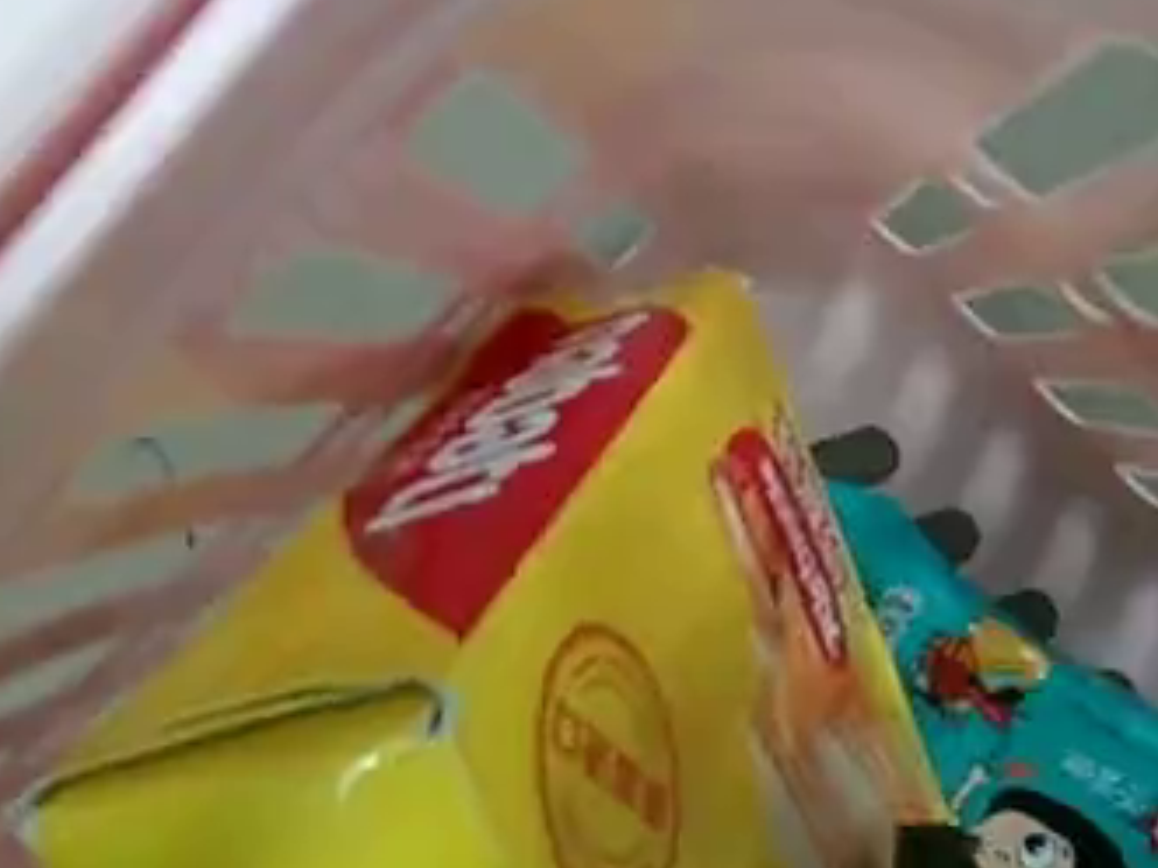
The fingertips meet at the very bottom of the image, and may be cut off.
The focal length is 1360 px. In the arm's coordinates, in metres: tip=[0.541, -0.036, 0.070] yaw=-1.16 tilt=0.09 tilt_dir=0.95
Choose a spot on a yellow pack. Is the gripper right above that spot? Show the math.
Yellow pack: at (470, 859)
Where the gripper would land: (598, 858)
Error right in the picture ≈ -0.001 m
Error up in the picture ≈ 0.026 m
Picture right, in the arm's axes = (cos(yaw), sin(yaw)) = (cos(-1.16), sin(-1.16)) = (0.399, -0.917)
Picture up, in the arm's axes = (-sin(yaw), cos(yaw)) = (0.917, 0.399)
Move = error right · picture right + error up · picture up = -0.001 · (0.399, -0.917) + 0.026 · (0.917, 0.399) = (0.023, 0.011) m
Target = tip + move = (0.541, -0.036) + (0.023, 0.011) = (0.564, -0.025) m
Distance to move = √(0.023² + 0.011²) = 0.025 m
Lined up (within 0.02 m)? 0.025 ≥ 0.02, so no
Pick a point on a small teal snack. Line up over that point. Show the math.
Small teal snack: at (1145, 859)
Where the gripper would land: (598, 858)
Error right in the picture ≈ 0.070 m
Error up in the picture ≈ -0.011 m
Picture right, in the arm's axes = (cos(yaw), sin(yaw)) = (cos(-1.16), sin(-1.16)) = (0.399, -0.917)
Picture up, in the arm's axes = (-sin(yaw), cos(yaw)) = (0.917, 0.399)
Move = error right · picture right + error up · picture up = 0.070 · (0.399, -0.917) + (-0.011) · (0.917, 0.399) = (0.018, -0.069) m
Target = tip + move = (0.541, -0.036) + (0.018, -0.069) = (0.559, -0.105) m
Distance to move = √(0.018² + (-0.069)²) = 0.071 m
Lined up to begin with (within 0.02 m)? 0.071 ≥ 0.02, so no
